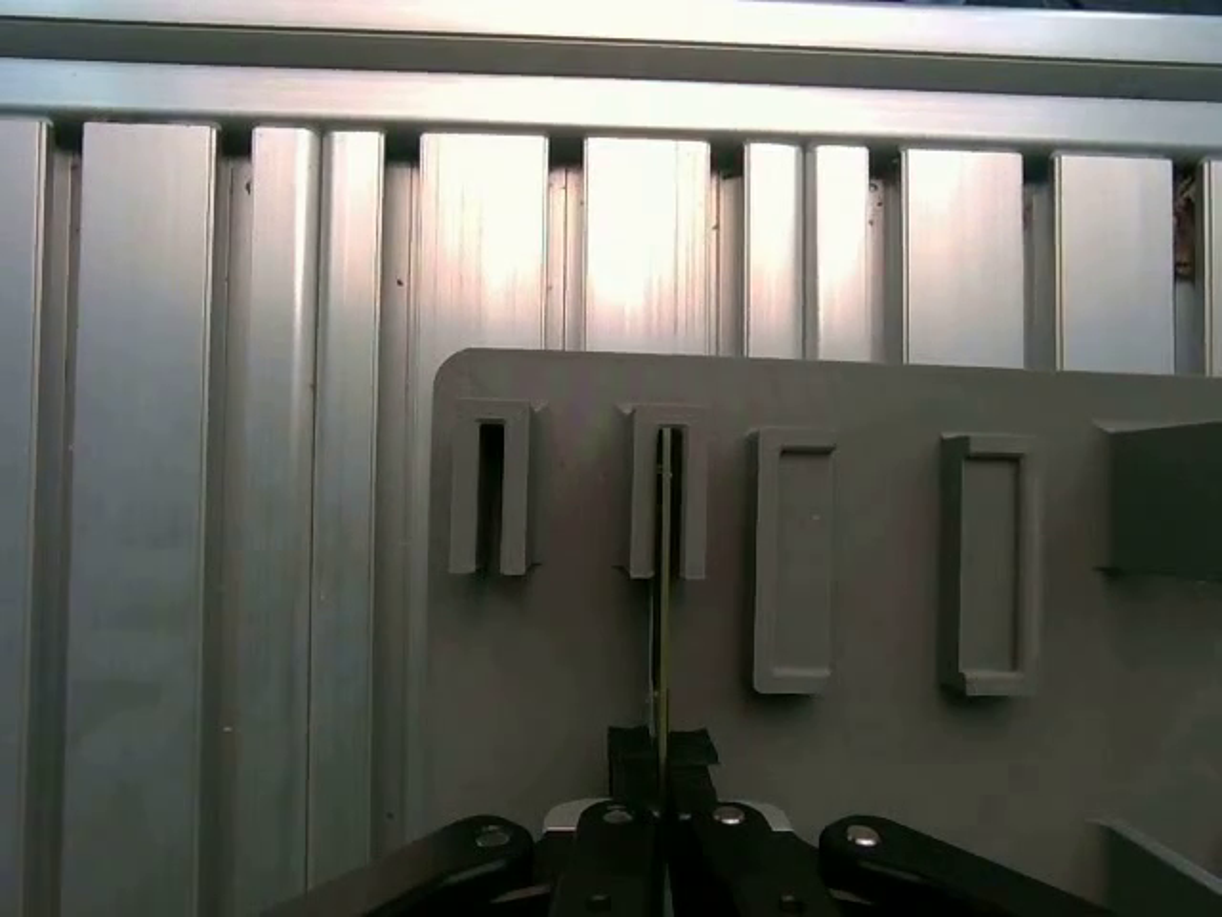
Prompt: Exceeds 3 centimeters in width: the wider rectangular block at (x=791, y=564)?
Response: no

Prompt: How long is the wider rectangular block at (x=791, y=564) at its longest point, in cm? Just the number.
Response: 5.8

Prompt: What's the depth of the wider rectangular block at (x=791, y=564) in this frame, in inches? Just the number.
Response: 6.6

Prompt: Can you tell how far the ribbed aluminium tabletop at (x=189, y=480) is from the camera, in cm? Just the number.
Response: 17.8

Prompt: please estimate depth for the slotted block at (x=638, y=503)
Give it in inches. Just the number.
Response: 6.1

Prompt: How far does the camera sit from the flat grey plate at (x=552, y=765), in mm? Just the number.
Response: 172

